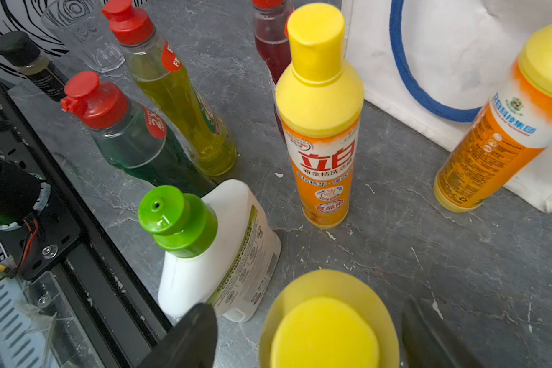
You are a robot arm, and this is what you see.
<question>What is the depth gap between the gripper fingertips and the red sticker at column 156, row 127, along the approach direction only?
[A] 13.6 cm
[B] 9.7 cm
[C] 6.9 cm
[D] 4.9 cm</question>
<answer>A</answer>
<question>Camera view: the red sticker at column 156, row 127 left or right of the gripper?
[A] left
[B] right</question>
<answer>A</answer>
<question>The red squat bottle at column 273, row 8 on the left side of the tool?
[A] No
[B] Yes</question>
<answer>B</answer>
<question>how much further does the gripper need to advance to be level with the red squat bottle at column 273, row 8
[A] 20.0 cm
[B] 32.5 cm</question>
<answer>A</answer>
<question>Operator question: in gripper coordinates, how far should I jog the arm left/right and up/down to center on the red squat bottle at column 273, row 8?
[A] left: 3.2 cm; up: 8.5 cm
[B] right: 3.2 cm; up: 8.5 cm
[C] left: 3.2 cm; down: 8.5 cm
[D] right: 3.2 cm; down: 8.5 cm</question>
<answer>A</answer>
